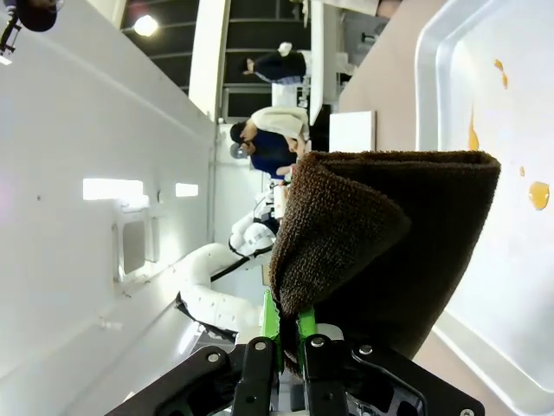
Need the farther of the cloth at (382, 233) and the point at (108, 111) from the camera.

The point at (108, 111).

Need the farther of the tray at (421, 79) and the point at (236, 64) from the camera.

The point at (236, 64).

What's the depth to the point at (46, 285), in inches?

Around 66.4 inches.

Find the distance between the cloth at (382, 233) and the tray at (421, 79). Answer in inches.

Around 13.8 inches.

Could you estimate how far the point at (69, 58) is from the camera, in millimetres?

Around 1770 millimetres.

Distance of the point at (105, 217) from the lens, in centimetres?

Around 250.5 centimetres.

